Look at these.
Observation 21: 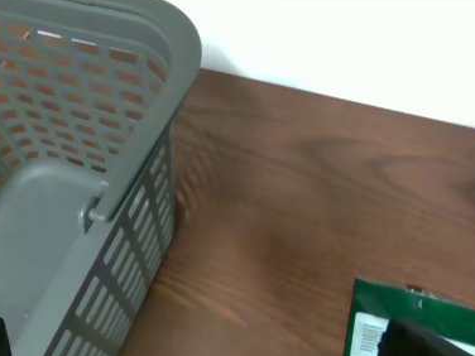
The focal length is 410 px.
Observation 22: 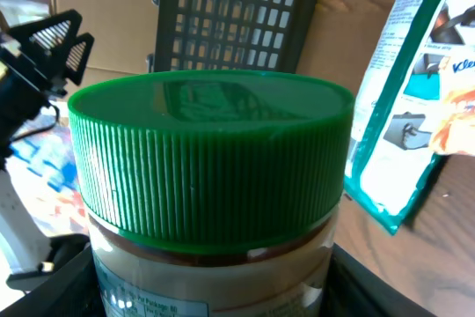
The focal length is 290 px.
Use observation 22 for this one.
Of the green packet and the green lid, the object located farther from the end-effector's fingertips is the green packet.
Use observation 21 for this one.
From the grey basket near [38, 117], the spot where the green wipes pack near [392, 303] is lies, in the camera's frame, 39.2cm to the right, 20.7cm down and 2.2cm back.
